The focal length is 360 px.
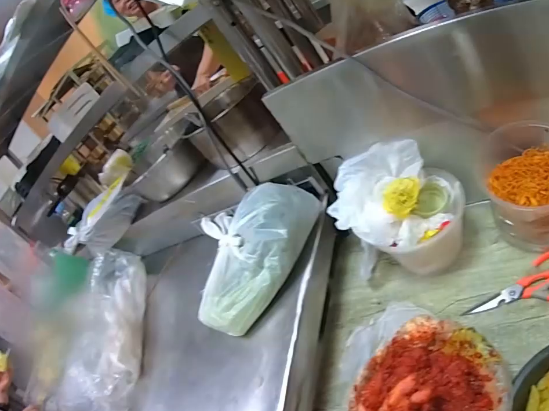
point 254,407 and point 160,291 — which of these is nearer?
point 254,407

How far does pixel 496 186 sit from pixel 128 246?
0.966 metres

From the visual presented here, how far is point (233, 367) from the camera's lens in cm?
51.4

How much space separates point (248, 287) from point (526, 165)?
1.545ft

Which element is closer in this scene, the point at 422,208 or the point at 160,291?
the point at 422,208

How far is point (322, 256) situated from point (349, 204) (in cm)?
13.9

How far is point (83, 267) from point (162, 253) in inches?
11.87

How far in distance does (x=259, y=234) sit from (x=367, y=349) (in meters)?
0.240

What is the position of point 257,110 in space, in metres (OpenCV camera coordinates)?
(-0.036, -0.179, 0.661)

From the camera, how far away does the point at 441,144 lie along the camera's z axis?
1.866 feet

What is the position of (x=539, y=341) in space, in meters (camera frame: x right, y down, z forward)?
(0.355, 0.179, 0.358)

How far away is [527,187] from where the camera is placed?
0.409 meters

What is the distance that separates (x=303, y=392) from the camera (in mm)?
480

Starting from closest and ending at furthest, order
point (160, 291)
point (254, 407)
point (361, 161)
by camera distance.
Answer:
point (254, 407) → point (361, 161) → point (160, 291)

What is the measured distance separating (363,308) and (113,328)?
1.745 feet

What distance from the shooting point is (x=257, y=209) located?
1.885 ft

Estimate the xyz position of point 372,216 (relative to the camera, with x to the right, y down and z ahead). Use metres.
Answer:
(0.145, 0.015, 0.518)

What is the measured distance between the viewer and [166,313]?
835mm

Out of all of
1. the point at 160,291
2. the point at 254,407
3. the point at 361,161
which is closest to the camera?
the point at 254,407

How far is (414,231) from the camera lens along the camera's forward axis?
48.0 centimetres

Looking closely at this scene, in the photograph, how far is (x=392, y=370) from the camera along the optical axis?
42.4 centimetres

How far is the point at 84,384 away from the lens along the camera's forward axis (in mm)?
590
